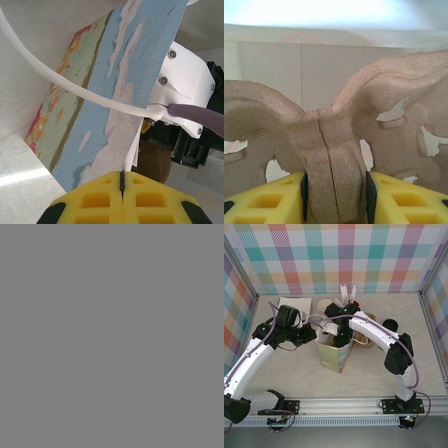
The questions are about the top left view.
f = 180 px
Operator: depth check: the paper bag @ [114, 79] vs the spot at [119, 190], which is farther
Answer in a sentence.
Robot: Of the paper bag @ [114, 79] and the spot at [119, 190], the more distant from the viewpoint is the paper bag @ [114, 79].
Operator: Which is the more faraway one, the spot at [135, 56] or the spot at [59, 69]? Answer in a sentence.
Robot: Comparing the spot at [135, 56] with the spot at [59, 69], the object at greater depth is the spot at [59, 69].
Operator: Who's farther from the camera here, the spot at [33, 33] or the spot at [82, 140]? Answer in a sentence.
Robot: Of the spot at [33, 33] and the spot at [82, 140], the more remote from the camera is the spot at [33, 33].
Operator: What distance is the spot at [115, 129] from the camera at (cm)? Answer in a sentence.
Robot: The z-distance from the camera to the spot at [115, 129] is 13.0 cm.
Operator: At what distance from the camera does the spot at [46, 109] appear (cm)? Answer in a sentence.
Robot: The spot at [46, 109] lies at roughly 27.2 cm from the camera.
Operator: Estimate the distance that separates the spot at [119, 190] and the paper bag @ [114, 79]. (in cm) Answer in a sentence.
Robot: The estimated distance from the paper bag @ [114, 79] to the spot at [119, 190] is 10.0 cm.
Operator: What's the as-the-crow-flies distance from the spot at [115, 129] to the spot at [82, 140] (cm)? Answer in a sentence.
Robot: The segment joining the spot at [115, 129] and the spot at [82, 140] has a length of 4.2 cm.
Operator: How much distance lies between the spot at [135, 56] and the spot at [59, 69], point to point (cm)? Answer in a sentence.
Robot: The real-world distance between the spot at [135, 56] and the spot at [59, 69] is approximately 20.3 cm.
